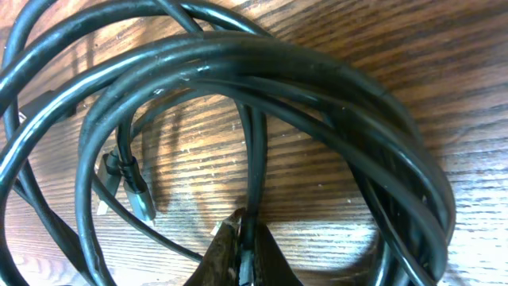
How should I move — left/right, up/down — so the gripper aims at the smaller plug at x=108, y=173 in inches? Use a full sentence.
Aligning the claw with the smaller plug at x=108, y=173 in the tool frame takes 2.7 inches left and 0.3 inches up.

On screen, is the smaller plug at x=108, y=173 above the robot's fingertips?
Yes.

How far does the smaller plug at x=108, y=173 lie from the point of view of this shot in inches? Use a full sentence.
The estimated depth of the smaller plug at x=108, y=173 from the camera is 4.7 inches.

